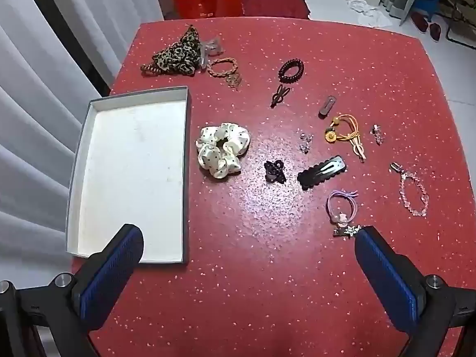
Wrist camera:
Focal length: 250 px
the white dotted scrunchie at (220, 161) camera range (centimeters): 37
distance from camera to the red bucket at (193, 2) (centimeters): 113
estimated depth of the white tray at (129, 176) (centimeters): 39
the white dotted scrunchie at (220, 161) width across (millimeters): 72
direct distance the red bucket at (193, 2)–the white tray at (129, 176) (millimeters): 1113
